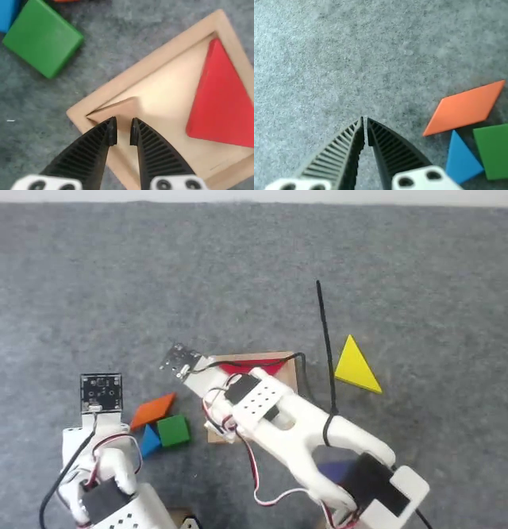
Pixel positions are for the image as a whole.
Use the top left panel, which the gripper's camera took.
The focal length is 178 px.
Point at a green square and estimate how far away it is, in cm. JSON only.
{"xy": [41, 37], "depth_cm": 11.4}
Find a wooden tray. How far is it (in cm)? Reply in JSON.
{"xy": [159, 60], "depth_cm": 12.3}
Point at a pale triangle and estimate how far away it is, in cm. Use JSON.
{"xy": [119, 109], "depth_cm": 13.4}
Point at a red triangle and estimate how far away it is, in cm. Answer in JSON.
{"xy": [222, 99], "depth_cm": 12.9}
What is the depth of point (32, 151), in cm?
13.9
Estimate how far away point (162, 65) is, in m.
0.13
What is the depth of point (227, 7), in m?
0.12
